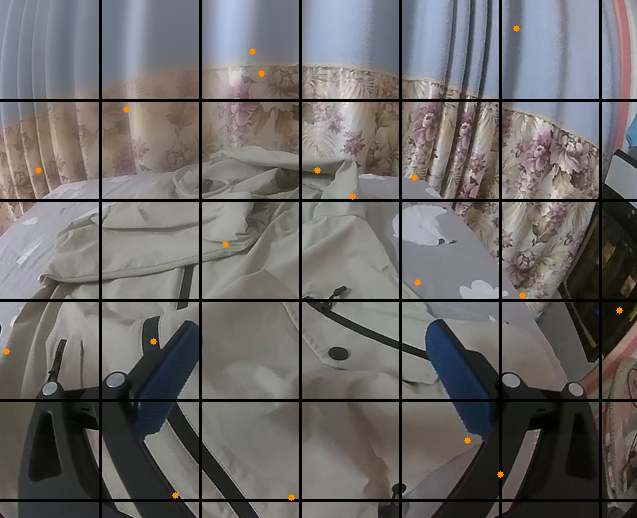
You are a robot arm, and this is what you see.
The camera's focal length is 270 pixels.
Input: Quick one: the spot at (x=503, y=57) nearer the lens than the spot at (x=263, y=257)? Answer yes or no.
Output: no
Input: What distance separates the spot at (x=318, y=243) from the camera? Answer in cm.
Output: 30.2
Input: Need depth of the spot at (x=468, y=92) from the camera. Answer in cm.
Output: 50.4
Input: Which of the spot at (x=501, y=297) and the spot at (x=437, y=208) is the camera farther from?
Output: spot at (x=437, y=208)
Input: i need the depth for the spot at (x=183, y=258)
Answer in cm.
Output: 29.8
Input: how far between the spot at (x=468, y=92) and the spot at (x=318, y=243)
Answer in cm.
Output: 57.6
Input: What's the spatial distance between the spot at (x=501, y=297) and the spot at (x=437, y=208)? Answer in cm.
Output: 23.8
